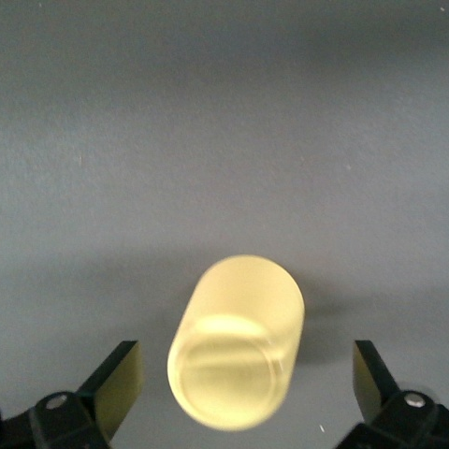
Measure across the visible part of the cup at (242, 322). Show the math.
True size: about 10.3 cm
Edges: (212, 427), (261, 257)
Size in pixels = sqrt((261 - 212)^2 + (427 - 257)^2) = 177 px
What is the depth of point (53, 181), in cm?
23.6
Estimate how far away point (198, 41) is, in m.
0.224
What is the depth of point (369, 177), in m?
0.234
